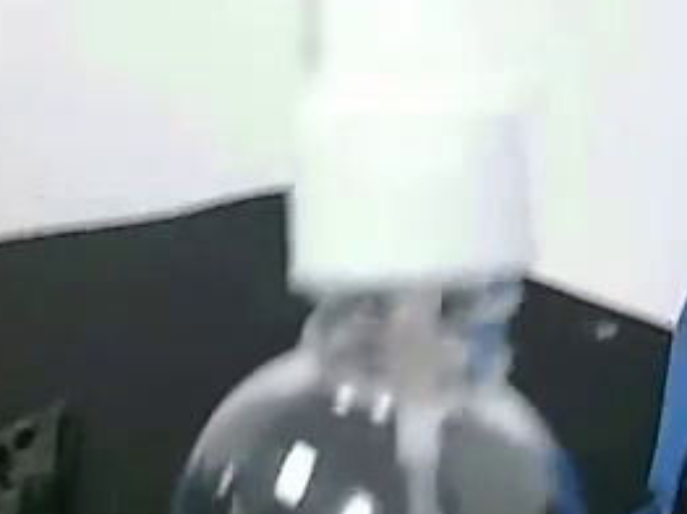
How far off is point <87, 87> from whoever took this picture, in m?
0.744 m
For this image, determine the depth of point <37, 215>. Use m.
0.818 m
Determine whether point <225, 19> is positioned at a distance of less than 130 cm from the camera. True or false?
true
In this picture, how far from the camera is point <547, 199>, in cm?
51.3 cm
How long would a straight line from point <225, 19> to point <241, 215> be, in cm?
19.2 cm
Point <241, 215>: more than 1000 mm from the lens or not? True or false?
false
